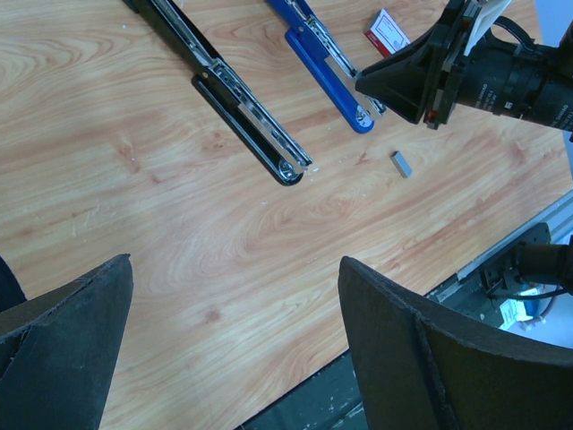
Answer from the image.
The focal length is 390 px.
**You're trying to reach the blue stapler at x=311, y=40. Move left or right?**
right

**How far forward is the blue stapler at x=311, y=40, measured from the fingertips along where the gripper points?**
0.333 meters

